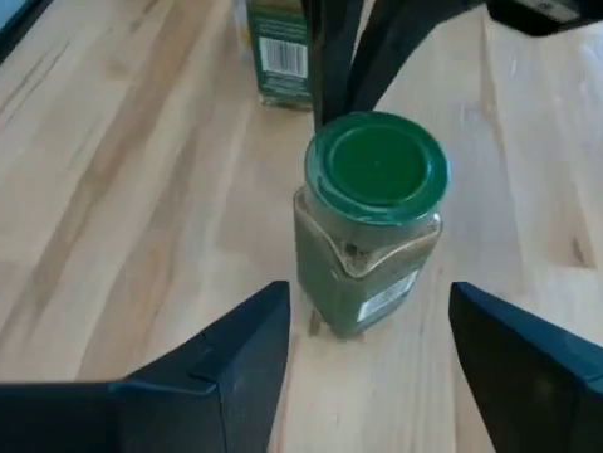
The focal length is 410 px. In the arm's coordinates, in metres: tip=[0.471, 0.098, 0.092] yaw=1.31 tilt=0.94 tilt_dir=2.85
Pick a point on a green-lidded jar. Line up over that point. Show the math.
Green-lidded jar: pixel (373, 227)
Spot straight below the gripper: (346, 383)
Gap right in the picture ≈ 0.000 m
Gap up in the picture ≈ 0.019 m
Picture right, in the arm's axes = (cos(yaw), sin(yaw)) = (cos(1.31), sin(1.31)) = (0.258, 0.966)
Picture up, in the arm's axes = (-sin(yaw), cos(yaw)) = (-0.966, 0.258)
Move = gap right × picture right + gap up × picture up = 0.000 × (0.258, 0.966) + 0.019 × (-0.966, 0.258) = (-0.018, 0.005) m
New position = tip + move = (0.471, 0.098) + (-0.018, 0.005) = (0.453, 0.103) m
Length of the move = √((-0.018)² + 0.005²) = 0.019 m
Lined up before the move (within 0.02 m)? 0.019 < 0.02, so yes
